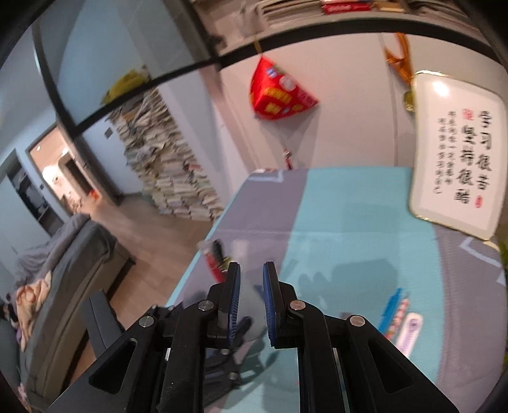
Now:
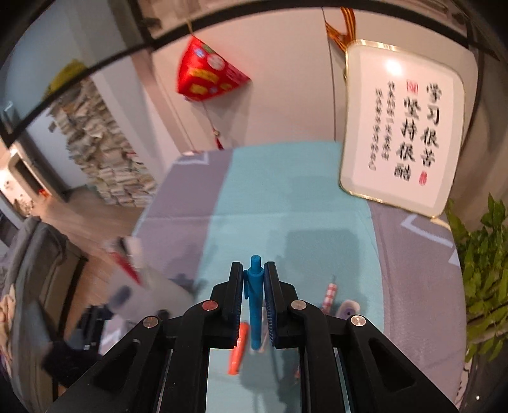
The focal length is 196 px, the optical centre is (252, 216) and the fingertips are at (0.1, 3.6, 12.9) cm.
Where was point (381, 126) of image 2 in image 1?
[444, 153]
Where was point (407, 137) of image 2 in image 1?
[466, 163]
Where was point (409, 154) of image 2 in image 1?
[467, 179]
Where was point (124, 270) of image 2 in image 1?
[212, 273]
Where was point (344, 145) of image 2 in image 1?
[414, 171]
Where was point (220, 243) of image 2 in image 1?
[299, 258]
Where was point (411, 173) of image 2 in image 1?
[469, 197]
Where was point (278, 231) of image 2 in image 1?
[353, 249]
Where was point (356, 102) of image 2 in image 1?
[423, 130]
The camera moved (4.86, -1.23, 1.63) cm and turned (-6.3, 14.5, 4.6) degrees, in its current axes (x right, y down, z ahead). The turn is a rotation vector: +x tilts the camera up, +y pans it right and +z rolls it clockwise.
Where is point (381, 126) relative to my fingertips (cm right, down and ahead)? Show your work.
In image 1: (444, 153)
Lens distortion: too large to triangulate
Estimated depth ~ 20.8 cm
Right of the camera ~ 18.0 cm
Down from the camera ~ -12.5 cm
From the fingertips = (right, down, depth) - fingertips = (18.0, -12.5, 20.8) - (0.1, 3.6, 12.9) = (17.9, -16.1, 7.9) cm
Between the fingers? no
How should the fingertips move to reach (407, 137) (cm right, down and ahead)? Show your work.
In image 1: (466, 163)
Lens distortion: too large to triangulate
Estimated depth ~ 19.1 cm
Right of the camera ~ 21.6 cm
Down from the camera ~ -11.0 cm
From the fingertips = (right, down, depth) - fingertips = (21.6, -11.0, 19.1) - (0.1, 3.6, 12.9) = (21.5, -14.6, 6.2) cm
Between the fingers? no
